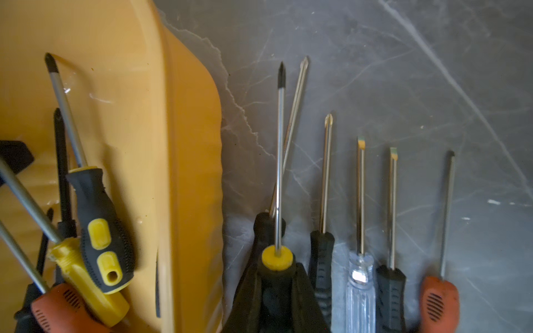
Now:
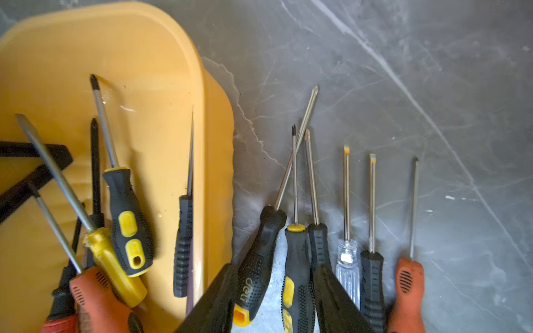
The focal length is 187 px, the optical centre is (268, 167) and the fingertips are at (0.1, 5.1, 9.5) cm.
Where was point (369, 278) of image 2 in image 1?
[388, 301]
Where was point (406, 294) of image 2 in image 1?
[436, 323]
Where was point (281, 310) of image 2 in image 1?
out of view
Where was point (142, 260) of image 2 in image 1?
[119, 275]
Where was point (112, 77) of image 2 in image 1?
[75, 57]
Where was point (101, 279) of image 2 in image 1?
[71, 298]
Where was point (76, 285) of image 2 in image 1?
[38, 308]
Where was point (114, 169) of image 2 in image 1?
[80, 169]
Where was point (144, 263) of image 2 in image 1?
[121, 278]
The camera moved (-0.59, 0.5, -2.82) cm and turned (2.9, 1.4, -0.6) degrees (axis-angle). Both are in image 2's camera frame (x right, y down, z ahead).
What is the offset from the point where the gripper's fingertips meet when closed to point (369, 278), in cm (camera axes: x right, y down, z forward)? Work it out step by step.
Same point in image 1: (388, 301)
Lens distortion: small
Without the rotation = (388, 301) rotated by (-2.9, -1.4, 0.6) degrees = (385, 315)
Disparity in y = 315 − 278 = 37 px
Pixels from centre = 315 − 167 = 148 px
Depth = (focal length × move down − pixels from centre × move ahead) / disparity = (187 × 0.5 − 148 × (-2.82)) / 37 = (93.5 − (-417.36)) / 37 = 510.86 / 37 = 13.8 cm
Right of the camera ≈ 7.4 cm
Down from the camera ≈ 7.7 cm
From the fingertips = (right, down, depth) − fingertips = (7.4, 7.7, 13.8) − (0.1, 5.1, 9.5) = (7.3, 2.6, 4.3) cm
Between the fingers? no
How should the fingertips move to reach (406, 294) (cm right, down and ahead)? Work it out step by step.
Same point in image 1: (436, 323)
Lens distortion: small
Without the rotation = (436, 323) rotated by (-2.9, -1.4, 0.6) degrees = (433, 338)
Disparity in y = 338 − 294 = 44 px
Pixels from centre = 338 − 167 = 171 px
Depth = (focal length × move down − pixels from centre × move ahead) / disparity = (187 × 0.5 − 171 × (-2.82)) / 44 = (93.5 − (-482.22)) / 44 = 575.72 / 44 = 13.1 cm
Right of the camera ≈ 9.7 cm
Down from the camera ≈ 8.3 cm
From the fingertips = (right, down, depth) − fingertips = (9.7, 8.3, 13.1) − (0.1, 5.1, 9.5) = (9.6, 3.2, 3.6) cm
Between the fingers? no
